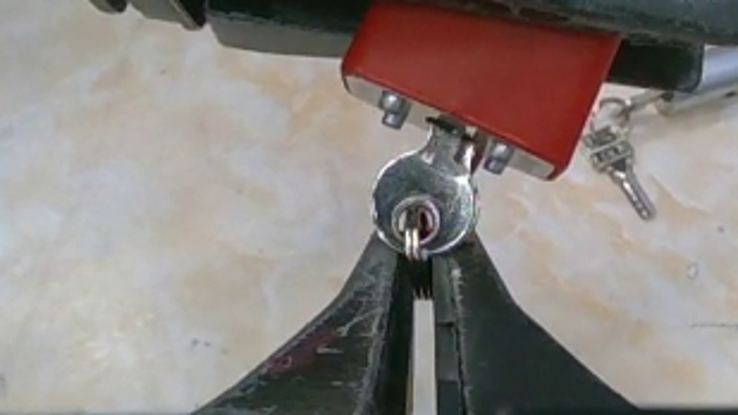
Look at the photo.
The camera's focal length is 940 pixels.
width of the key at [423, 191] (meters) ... 0.018
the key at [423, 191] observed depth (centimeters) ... 13.1
